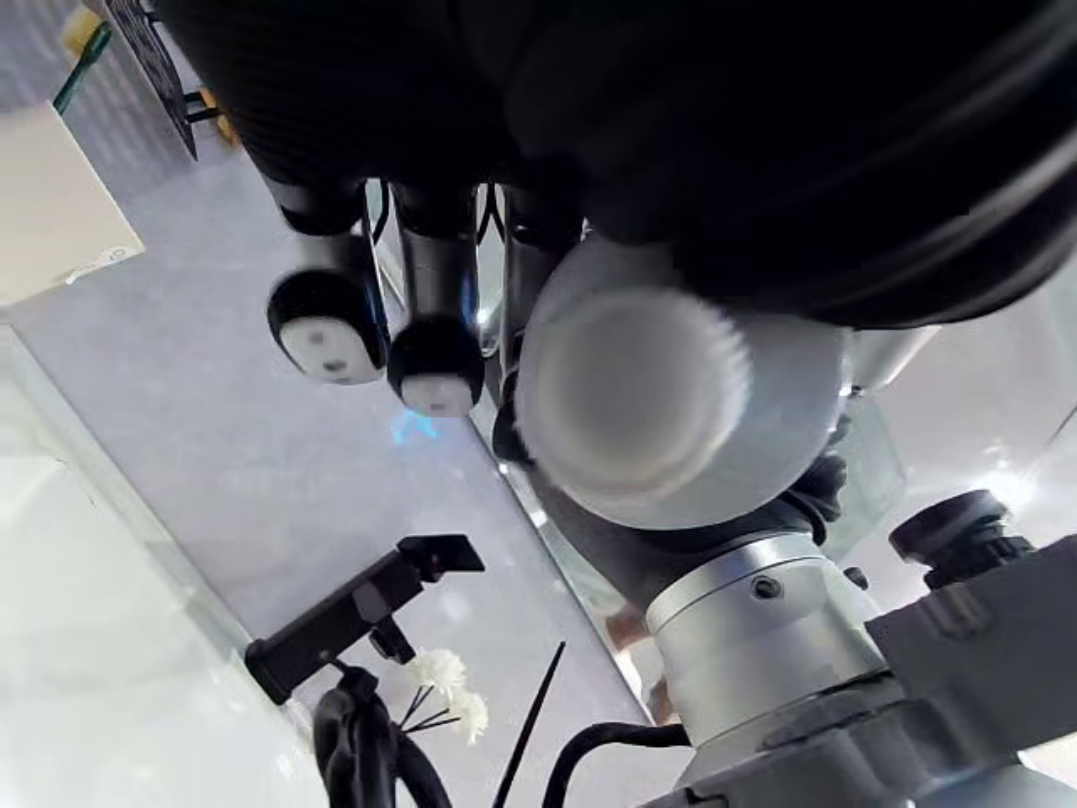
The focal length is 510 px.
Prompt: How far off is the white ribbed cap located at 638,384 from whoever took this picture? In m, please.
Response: Its depth is about 0.084 m.

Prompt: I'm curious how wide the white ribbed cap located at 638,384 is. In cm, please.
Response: Best guess: 4.4 cm.

